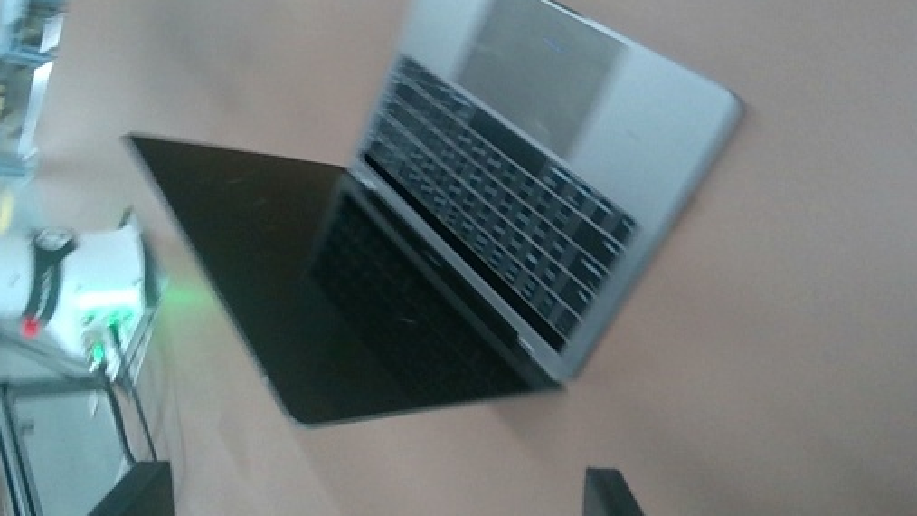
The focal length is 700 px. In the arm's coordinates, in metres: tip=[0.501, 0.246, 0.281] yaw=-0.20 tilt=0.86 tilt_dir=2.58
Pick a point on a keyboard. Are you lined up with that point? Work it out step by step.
Keyboard: pixel (545, 239)
Where the gripper would land, going straight down: (816, 397)
Error right in the picture ≈ -0.161 m
Error up in the picture ≈ 0.098 m
Picture right, in the arm's axes = (cos(yaw), sin(yaw)) = (cos(-0.20), sin(-0.20)) = (0.980, -0.199)
Picture up, in the arm's axes = (-sin(yaw), cos(yaw)) = (0.199, 0.980)
Move = error right * picture right + error up * picture up = -0.161 * (0.980, -0.199) + 0.098 * (0.199, 0.980) = (-0.138, 0.128) m
Goal = tip + move = (0.501, 0.246) + (-0.138, 0.128) = (0.363, 0.374) m
Distance to move = sqrt((-0.138)^2 + 0.128^2) = 0.188 m
Lined up (within 0.02 m)? 0.188 >= 0.02, so no
